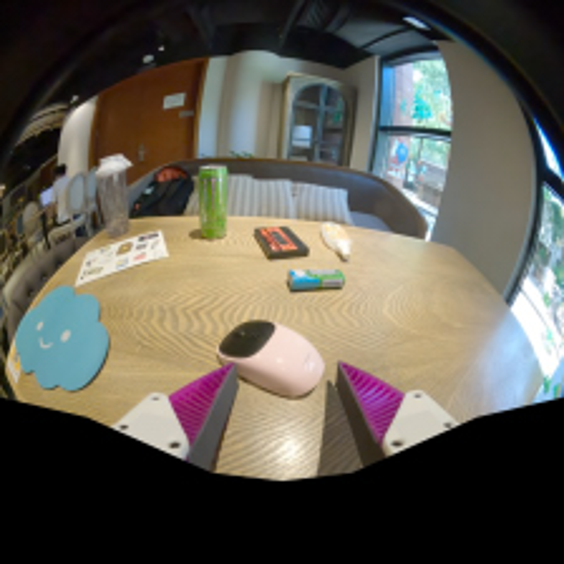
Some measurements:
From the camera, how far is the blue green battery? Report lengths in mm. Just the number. 316
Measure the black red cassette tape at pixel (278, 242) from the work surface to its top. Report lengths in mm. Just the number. 17
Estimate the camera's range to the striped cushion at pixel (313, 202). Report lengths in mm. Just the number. 1172
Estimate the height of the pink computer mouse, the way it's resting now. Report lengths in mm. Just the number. 36
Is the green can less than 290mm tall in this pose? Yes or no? yes
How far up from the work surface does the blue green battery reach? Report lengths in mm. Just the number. 22
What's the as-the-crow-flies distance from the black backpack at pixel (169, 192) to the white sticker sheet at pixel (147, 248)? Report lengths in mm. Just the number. 984
